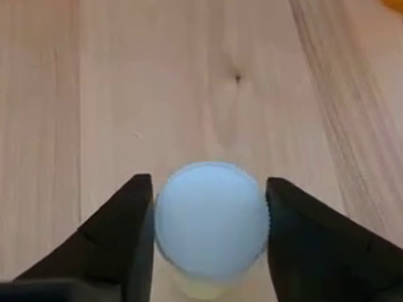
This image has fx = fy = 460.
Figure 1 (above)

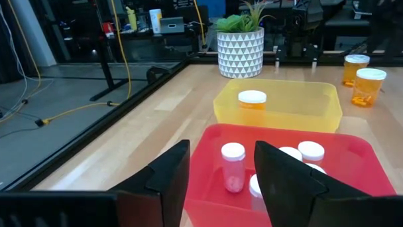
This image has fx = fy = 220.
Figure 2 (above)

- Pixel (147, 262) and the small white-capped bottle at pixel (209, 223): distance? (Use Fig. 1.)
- 1.6 centimetres
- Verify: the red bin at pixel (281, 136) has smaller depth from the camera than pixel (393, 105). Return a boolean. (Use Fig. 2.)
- True
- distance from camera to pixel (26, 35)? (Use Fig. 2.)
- 355.6 centimetres
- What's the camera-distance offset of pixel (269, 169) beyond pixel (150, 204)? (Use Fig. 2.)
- 3.1 centimetres
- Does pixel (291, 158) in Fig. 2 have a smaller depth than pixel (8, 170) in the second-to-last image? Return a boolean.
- True
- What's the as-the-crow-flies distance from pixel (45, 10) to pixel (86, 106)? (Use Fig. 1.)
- 5.5 centimetres
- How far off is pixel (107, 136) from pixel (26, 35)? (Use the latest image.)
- 436.9 centimetres
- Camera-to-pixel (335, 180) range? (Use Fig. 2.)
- 6.5 centimetres
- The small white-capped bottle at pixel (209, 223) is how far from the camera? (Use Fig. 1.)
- 9.9 centimetres
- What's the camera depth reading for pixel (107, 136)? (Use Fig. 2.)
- 41.5 centimetres
